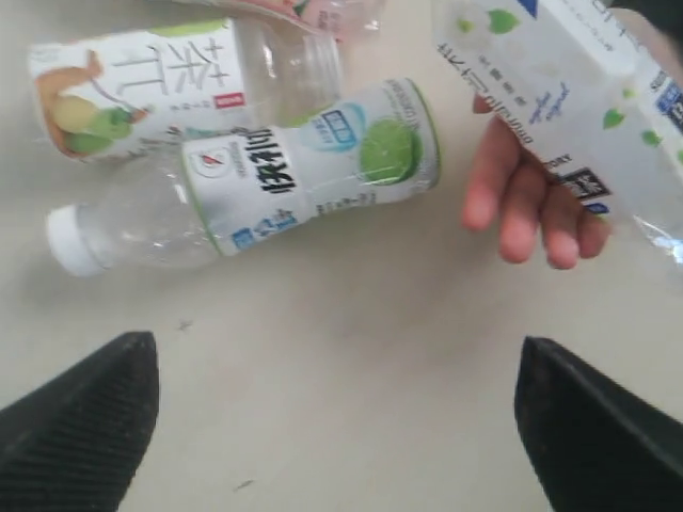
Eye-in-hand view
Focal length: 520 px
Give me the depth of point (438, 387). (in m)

Point (438, 387) sits about 0.342 meters away.

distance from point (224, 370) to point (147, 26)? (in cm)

22.8 centimeters

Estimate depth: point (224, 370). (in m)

Close to 0.337 meters.

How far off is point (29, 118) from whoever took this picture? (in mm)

That's 337 millimeters.

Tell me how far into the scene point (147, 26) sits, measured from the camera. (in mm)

344 millimeters.

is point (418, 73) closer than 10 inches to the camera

no

